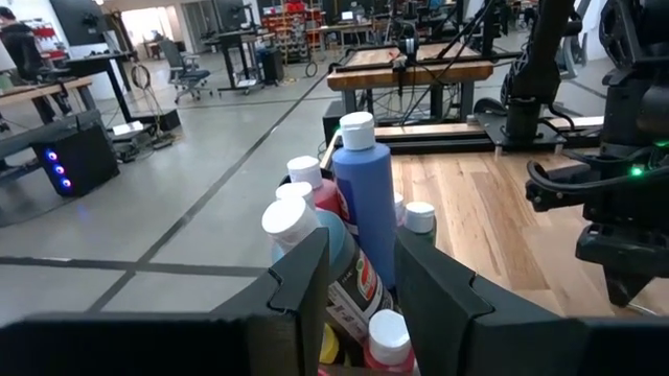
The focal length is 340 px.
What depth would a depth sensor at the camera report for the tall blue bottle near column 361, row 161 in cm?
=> That's 27.1 cm.
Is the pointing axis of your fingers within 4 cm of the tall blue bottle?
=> Yep
